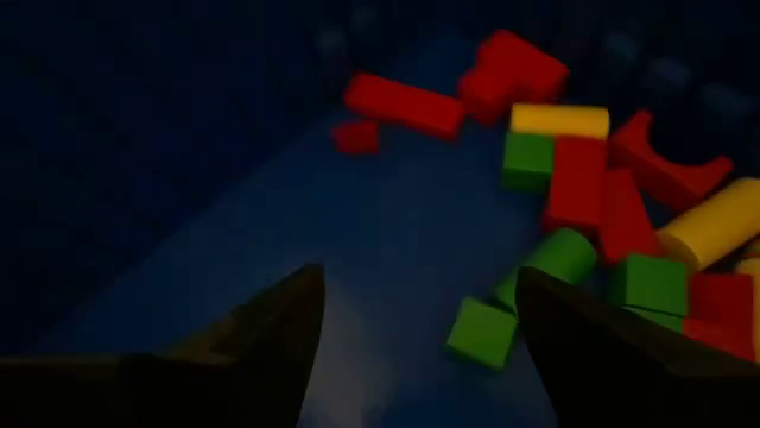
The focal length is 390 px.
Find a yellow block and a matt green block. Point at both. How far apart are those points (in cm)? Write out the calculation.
Yellow block: pixel (548, 119), depth ≈ 25.7 cm
Matt green block: pixel (650, 278), depth ≈ 20.5 cm
Gap across the image ≈ 10.4 cm
Depth gap = 25.7 − 20.5 = 5.2 cm
Distance = √(gap across the image² + depth gap²) = √(10.4² + 5.2²) = 11.6 cm
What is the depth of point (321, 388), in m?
0.23
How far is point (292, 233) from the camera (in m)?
0.28
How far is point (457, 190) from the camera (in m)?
0.28
